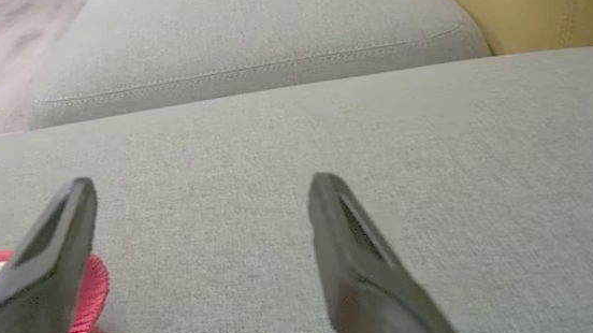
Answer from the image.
Query: distance from camera to the point at 106,77, in millimetres?
Result: I'd say 588 millimetres.
Query: i need the depth for the point at 343,46
(Unit: millimetres)
Result: It's 594 millimetres away.
Query: I need to know which of the point at 210,38 and the point at 416,326 is farther from the camera.
Result: The point at 210,38, by depth.
Query: When you look at this picture and think about how far things are from the camera, which would you say is nearer, the point at 346,324 or the point at 564,52?
Result: The point at 346,324 is in front.
Query: Distance of the point at 462,97 from camera < 220 millimetres? Yes or no?
Result: no
